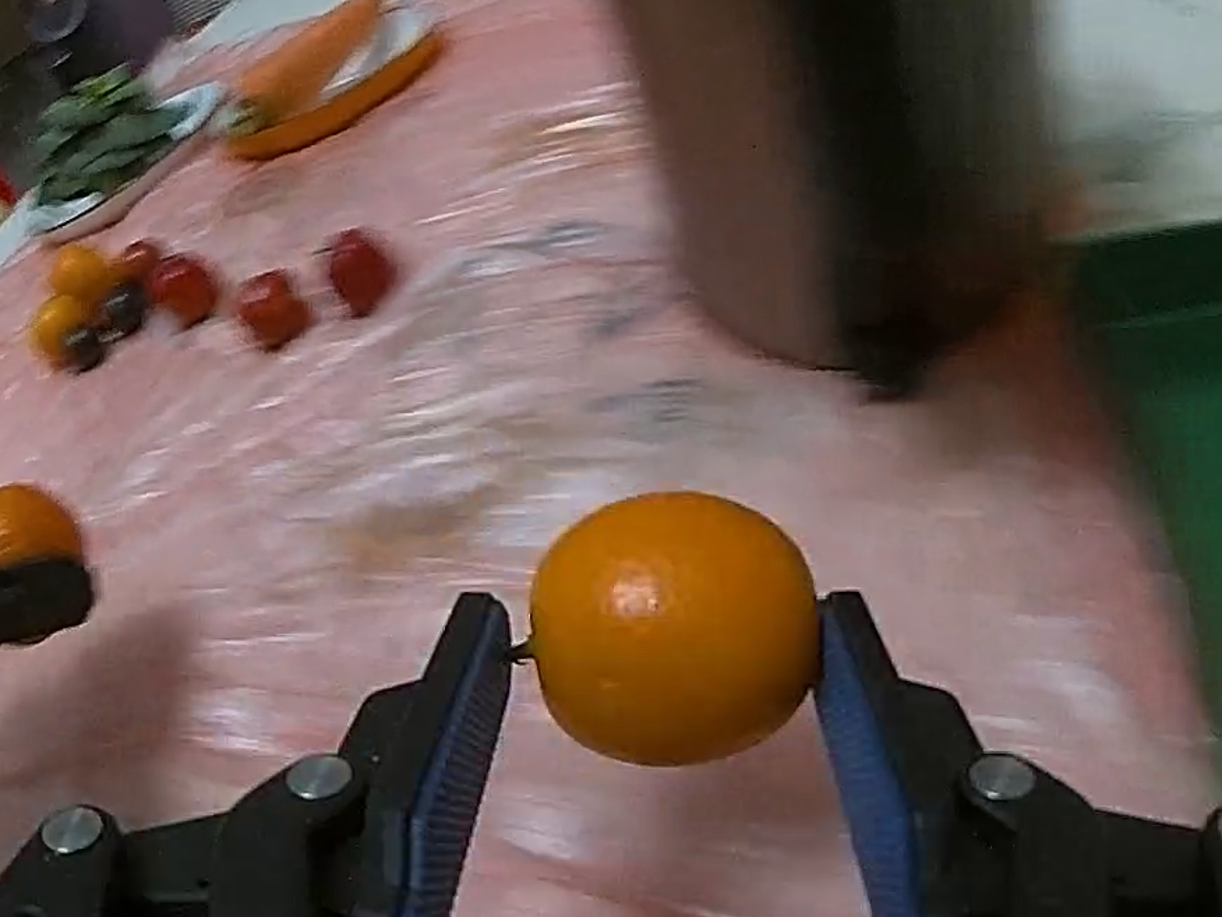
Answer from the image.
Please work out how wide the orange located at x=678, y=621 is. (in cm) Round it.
approximately 4 cm
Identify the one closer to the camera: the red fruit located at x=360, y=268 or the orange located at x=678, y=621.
the orange
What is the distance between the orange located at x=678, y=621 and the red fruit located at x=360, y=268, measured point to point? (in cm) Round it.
approximately 26 cm
